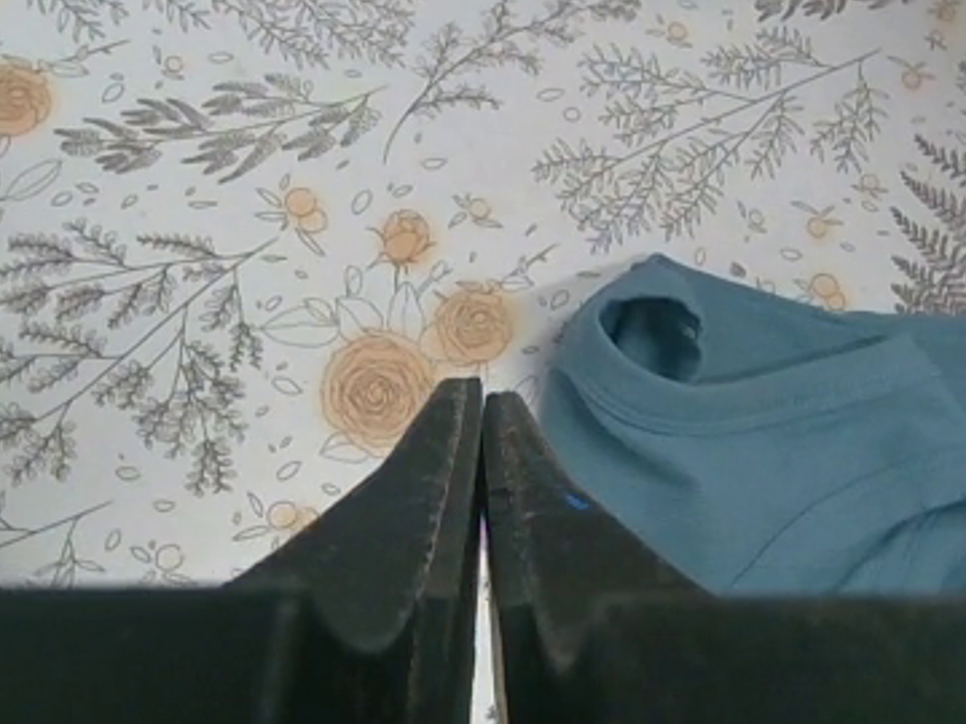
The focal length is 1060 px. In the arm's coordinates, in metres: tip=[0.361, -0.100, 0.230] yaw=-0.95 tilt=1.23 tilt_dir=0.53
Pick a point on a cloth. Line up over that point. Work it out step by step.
Cloth: at (795, 449)
Going straight down, the gripper lands at: (329, 549)
Offset right in the picture ≈ 0.159 m
Offset up in the picture ≈ 0.037 m
Picture right, in the arm's axes = (cos(yaw), sin(yaw)) = (cos(-0.95), sin(-0.95)) = (0.582, -0.813)
Picture up, in the arm's axes = (-sin(yaw), cos(yaw)) = (0.813, 0.582)
Move = offset right × picture right + offset up × picture up = 0.159 × (0.582, -0.813) + 0.037 × (0.813, 0.582) = (0.123, -0.108) m
Goal = tip + move = (0.361, -0.100) + (0.123, -0.108) = (0.484, -0.208) m
Length of the move = √(0.123² + (-0.108)²) = 0.164 m
Lined up already (within 0.02 m)? 0.164 ≥ 0.02, so no
